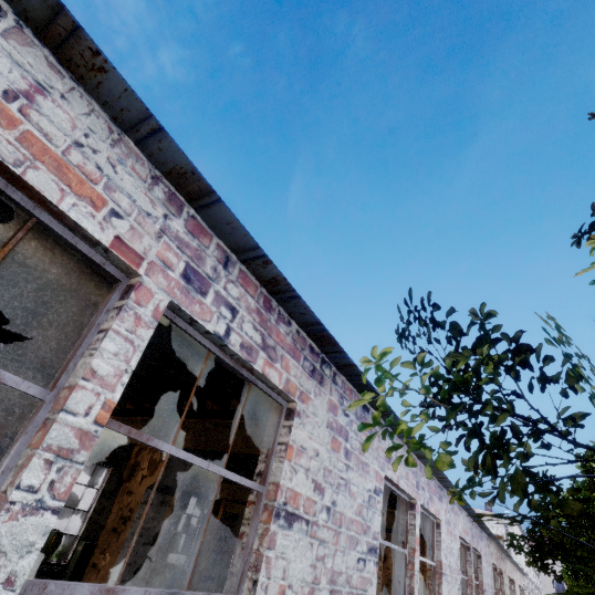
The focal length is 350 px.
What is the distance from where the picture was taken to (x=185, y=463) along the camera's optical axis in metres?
5.61

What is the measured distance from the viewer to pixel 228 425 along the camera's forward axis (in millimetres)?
5067

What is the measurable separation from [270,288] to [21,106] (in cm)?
204

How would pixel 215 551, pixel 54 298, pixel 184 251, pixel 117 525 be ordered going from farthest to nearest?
pixel 215 551, pixel 117 525, pixel 54 298, pixel 184 251

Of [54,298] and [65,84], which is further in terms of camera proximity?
[54,298]

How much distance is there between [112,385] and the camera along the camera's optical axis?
195 centimetres

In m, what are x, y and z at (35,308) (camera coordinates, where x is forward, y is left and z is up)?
(3.78, 2.78, -0.12)

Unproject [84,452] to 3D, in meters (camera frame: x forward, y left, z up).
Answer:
(1.77, 1.08, -0.79)

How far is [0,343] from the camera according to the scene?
5143 mm

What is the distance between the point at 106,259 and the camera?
85.2 inches

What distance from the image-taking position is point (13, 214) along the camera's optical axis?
280 centimetres

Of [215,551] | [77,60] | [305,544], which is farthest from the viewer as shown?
[215,551]

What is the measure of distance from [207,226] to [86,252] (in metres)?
0.93

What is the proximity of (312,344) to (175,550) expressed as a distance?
3060cm

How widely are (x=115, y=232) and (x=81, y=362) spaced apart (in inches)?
30.2

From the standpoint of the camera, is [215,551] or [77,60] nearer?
[77,60]

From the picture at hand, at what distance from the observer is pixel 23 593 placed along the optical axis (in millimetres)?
1561

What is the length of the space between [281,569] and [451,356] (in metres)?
2.26

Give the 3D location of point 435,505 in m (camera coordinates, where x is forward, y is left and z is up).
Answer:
(7.17, -2.87, -4.36)

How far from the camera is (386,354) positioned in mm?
2622

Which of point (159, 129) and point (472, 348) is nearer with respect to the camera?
point (159, 129)

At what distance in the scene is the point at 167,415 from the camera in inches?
262

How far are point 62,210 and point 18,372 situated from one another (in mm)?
5844
